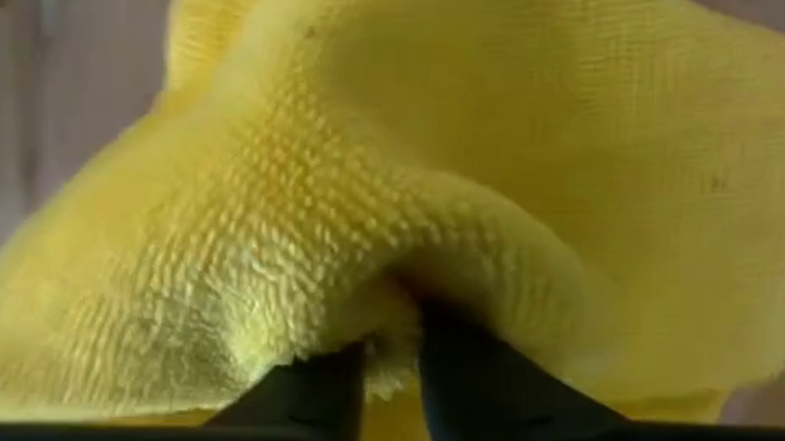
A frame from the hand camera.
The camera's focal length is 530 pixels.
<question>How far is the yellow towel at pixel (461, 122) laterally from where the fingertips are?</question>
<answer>Should be 1.2 centimeters right.</answer>
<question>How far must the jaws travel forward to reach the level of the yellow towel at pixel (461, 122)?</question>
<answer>0.7 centimeters or so.</answer>
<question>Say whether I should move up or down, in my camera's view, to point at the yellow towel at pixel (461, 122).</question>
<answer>Up, as the camera sees it.</answer>
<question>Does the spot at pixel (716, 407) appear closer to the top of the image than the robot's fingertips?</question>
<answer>No.</answer>
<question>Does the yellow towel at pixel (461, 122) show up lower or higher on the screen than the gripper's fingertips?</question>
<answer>The yellow towel at pixel (461, 122) is higher in the image.</answer>
